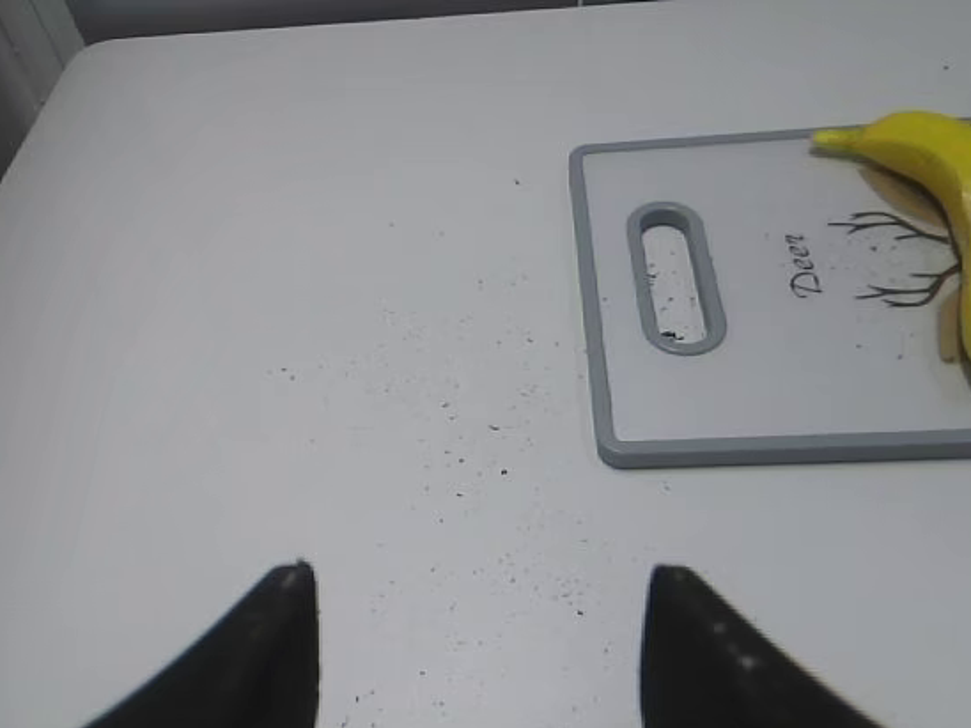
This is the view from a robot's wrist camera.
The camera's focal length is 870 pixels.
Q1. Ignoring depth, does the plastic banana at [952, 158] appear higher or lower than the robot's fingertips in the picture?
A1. The plastic banana at [952, 158] is higher in the picture.

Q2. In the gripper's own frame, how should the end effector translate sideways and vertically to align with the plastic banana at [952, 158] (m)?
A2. Go 0.241 meters right and 0.031 meters up.

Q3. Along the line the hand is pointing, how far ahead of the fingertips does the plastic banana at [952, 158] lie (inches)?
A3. 14.0 inches more.

